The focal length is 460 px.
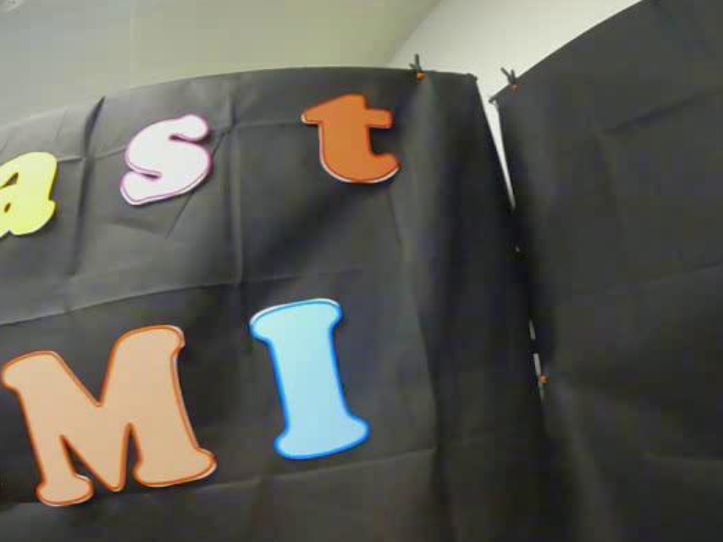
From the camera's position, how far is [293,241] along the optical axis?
32.70 inches

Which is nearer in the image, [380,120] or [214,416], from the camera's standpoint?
[214,416]

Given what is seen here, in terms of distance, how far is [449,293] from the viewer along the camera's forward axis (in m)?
0.886

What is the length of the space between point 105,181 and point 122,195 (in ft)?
0.191

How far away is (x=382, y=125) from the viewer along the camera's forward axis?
100.1 cm

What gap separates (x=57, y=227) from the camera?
0.736 metres

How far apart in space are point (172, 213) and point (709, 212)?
934 mm

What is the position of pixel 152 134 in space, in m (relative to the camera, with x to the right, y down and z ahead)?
(-0.433, -0.359, 0.865)

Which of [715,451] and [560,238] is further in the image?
[560,238]

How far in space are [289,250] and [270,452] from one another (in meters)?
0.399

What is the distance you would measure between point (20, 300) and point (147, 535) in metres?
0.522

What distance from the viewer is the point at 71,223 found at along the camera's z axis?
74.6 cm

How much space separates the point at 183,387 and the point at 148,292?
7.60 inches

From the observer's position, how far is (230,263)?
0.776 m

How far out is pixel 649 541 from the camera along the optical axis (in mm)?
581

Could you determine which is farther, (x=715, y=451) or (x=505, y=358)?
(x=505, y=358)

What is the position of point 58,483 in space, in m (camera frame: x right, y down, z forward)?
(-0.517, 0.338, 0.552)

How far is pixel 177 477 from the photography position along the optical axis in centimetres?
62.9

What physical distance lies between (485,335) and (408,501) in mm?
405

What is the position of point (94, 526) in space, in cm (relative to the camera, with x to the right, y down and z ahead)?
(-45.6, 41.7, 53.5)

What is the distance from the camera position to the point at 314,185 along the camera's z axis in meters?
0.889
